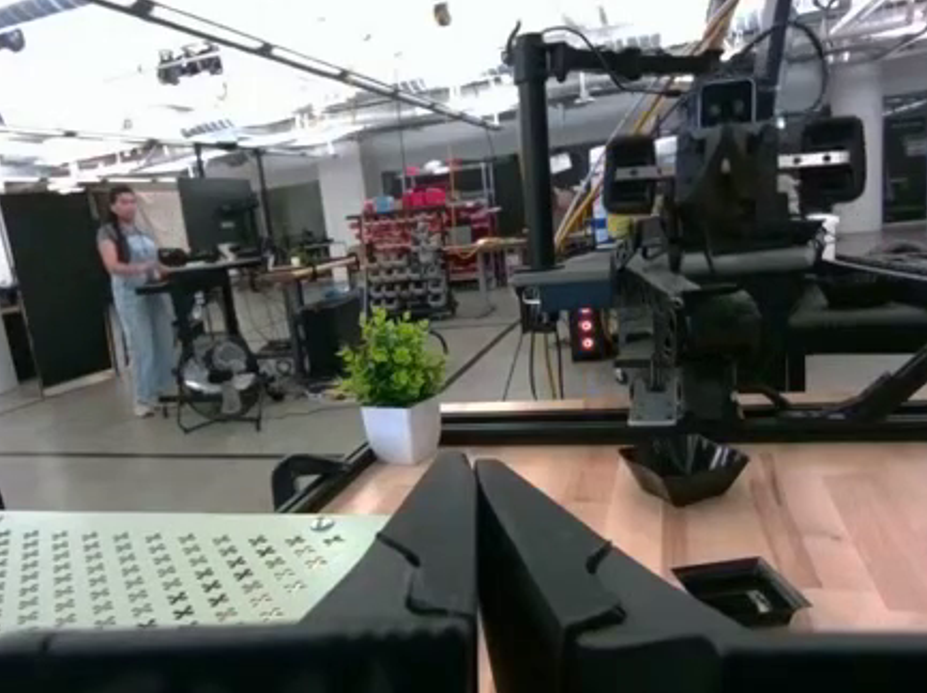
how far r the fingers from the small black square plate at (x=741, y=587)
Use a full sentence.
The small black square plate at (x=741, y=587) is located 0.359 meters from the end effector's fingertips.
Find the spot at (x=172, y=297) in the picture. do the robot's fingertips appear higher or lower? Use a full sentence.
The robot's fingertips are lower in the picture.
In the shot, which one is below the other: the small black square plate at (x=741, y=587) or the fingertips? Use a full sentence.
In the shot, the small black square plate at (x=741, y=587) is below the fingertips.
